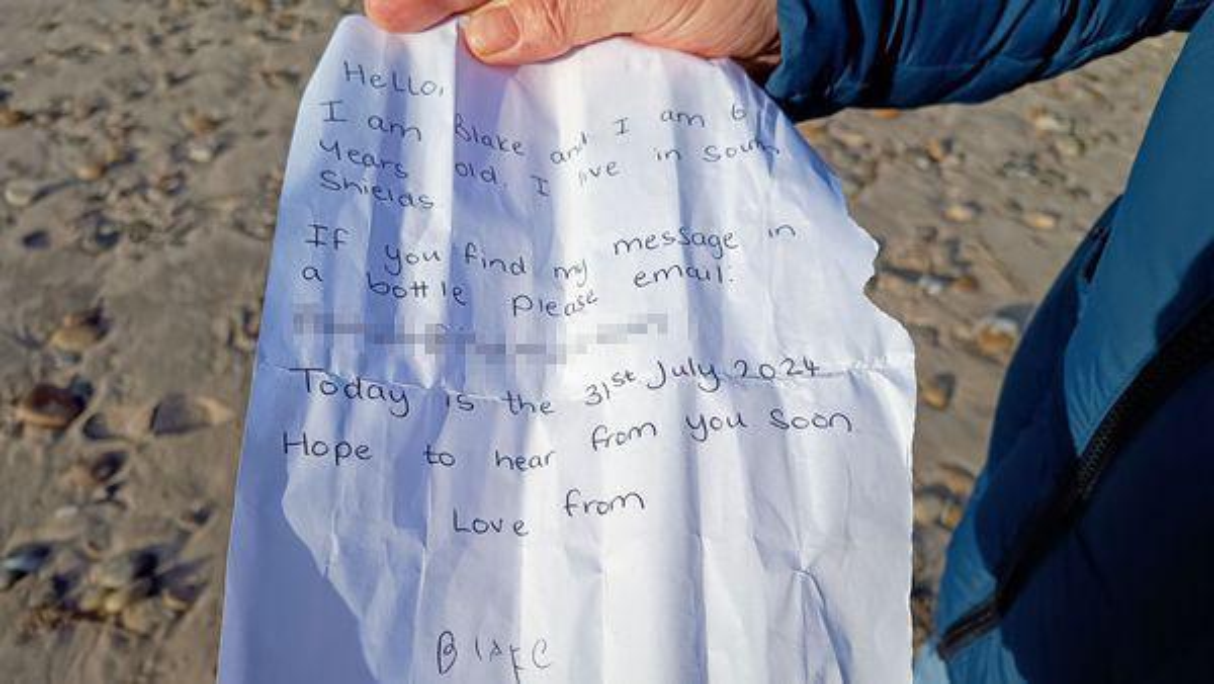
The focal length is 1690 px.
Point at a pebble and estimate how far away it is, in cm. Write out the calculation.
Pixel: (187, 413)
Edges: (152, 417), (229, 411)
Size in pixels = √((229 - 152)² + (417 - 411)²) = 77 px
True size ≈ 5.5 cm
Distance from the camera = focal length × true size / size in pixels = 1690 × 5.5 / 77 = 120.7 cm
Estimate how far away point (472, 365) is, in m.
0.74
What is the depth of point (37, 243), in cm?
131.9
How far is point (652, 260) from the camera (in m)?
0.77
